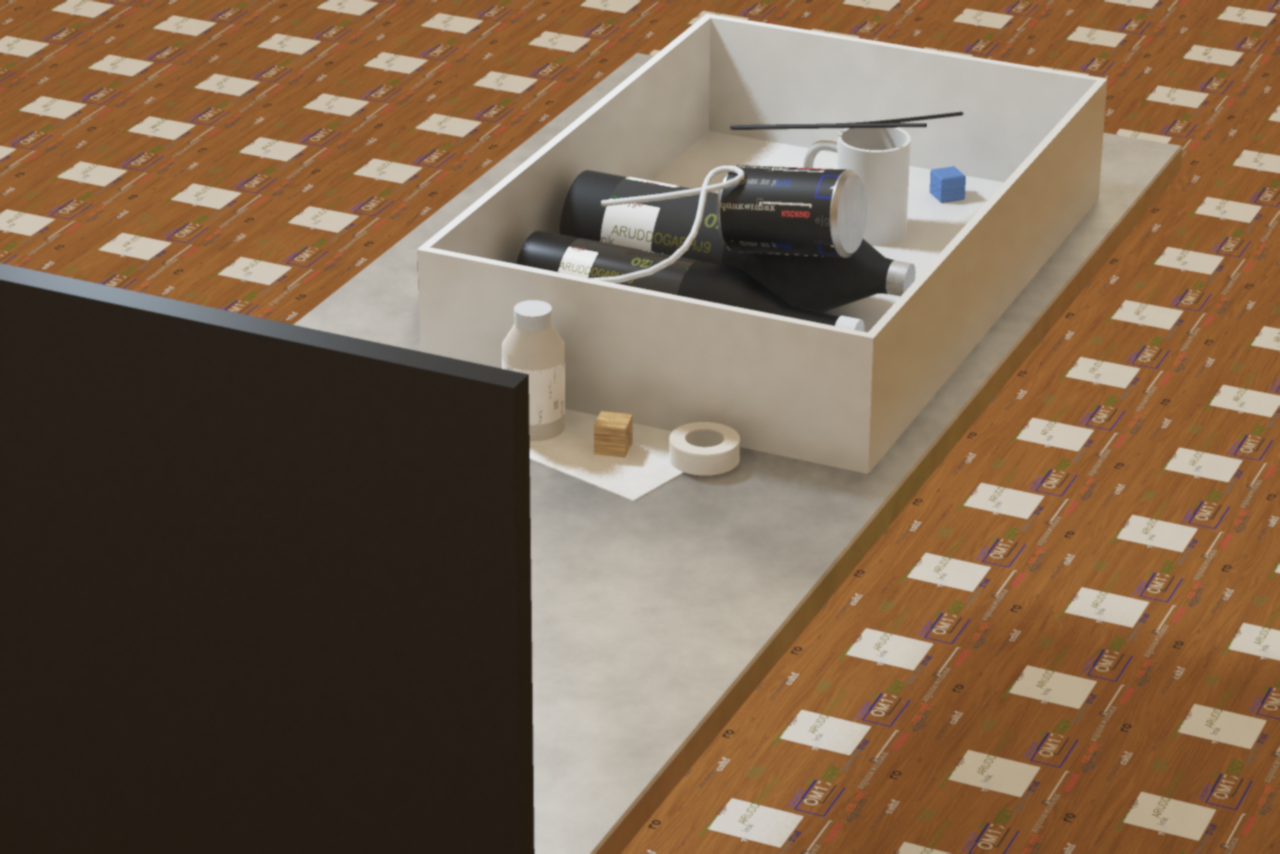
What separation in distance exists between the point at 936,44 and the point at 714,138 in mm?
2471

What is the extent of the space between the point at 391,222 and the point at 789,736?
1498mm

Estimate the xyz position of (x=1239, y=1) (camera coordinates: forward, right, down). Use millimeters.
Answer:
(6014, 1019, -723)

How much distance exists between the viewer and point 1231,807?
3.814 meters

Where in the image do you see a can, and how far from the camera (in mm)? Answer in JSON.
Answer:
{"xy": [793, 211], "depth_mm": 2945}

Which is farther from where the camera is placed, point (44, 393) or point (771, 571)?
point (771, 571)

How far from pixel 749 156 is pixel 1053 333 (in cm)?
155.4

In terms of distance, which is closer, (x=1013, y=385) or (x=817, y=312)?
(x=817, y=312)

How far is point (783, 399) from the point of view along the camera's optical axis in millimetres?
2818

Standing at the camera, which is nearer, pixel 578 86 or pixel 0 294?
pixel 0 294

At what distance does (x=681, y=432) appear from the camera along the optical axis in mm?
2832

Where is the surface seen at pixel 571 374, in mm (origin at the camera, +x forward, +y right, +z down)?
(2893, -56, -43)

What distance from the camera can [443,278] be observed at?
290.6 centimetres

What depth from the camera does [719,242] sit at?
9.988 feet

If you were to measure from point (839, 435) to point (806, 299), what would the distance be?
0.249 meters

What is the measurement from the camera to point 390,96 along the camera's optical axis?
18.433 feet

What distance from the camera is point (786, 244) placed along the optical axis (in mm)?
2963

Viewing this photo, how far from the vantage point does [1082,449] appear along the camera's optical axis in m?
4.553
